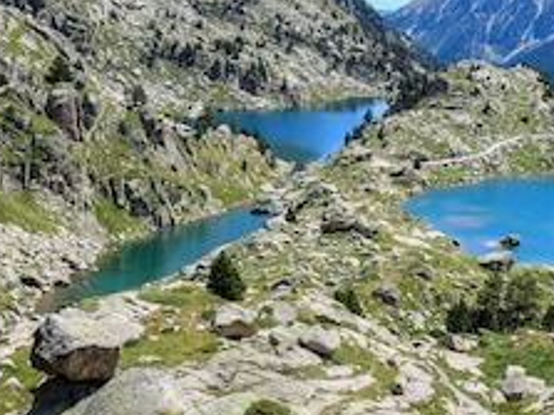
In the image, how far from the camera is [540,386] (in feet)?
204

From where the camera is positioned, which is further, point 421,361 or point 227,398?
point 421,361

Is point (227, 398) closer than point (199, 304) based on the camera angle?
Yes

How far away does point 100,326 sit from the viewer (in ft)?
147

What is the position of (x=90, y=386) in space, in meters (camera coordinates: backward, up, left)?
(-43.96, -8.16, 8.30)

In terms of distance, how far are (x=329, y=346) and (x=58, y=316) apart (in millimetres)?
18444

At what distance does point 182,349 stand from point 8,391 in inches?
373

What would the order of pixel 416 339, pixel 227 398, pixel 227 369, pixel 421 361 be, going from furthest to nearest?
pixel 416 339, pixel 421 361, pixel 227 369, pixel 227 398

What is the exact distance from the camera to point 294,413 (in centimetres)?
3146

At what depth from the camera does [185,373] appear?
47.3 m

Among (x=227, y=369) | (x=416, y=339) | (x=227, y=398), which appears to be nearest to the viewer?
(x=227, y=398)

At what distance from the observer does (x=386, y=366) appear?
188ft

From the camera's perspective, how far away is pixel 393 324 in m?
80.8

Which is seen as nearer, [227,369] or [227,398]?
[227,398]

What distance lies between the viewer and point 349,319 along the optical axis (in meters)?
65.4

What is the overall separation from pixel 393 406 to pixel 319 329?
1055 centimetres

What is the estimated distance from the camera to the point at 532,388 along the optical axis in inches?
2432

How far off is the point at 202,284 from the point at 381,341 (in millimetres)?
18100

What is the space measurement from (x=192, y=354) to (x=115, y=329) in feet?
22.5

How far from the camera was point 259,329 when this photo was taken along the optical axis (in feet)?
189

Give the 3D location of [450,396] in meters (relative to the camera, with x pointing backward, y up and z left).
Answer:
(-56.51, -12.00, -11.21)

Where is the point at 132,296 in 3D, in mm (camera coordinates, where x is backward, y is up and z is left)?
(-64470, -6043, 9554)

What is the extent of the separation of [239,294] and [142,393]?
3514 cm
